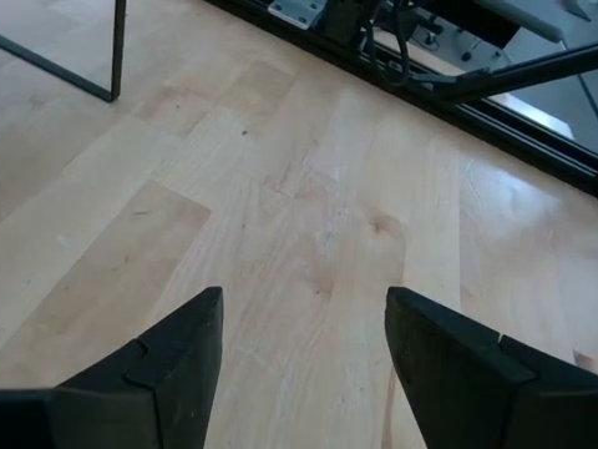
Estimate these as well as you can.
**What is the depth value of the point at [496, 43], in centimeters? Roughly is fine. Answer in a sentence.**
The point at [496, 43] has a depth from the camera of 72 cm.

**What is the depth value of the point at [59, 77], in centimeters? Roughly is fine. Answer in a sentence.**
The point at [59, 77] has a depth from the camera of 29 cm.

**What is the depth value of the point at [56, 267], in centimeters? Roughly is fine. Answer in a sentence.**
The point at [56, 267] has a depth from the camera of 20 cm.

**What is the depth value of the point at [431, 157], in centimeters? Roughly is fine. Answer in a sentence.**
The point at [431, 157] has a depth from the camera of 42 cm.

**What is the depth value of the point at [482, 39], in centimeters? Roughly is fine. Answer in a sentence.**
The point at [482, 39] has a depth from the camera of 72 cm.

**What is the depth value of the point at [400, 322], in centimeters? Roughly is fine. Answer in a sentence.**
The point at [400, 322] has a depth from the camera of 10 cm.

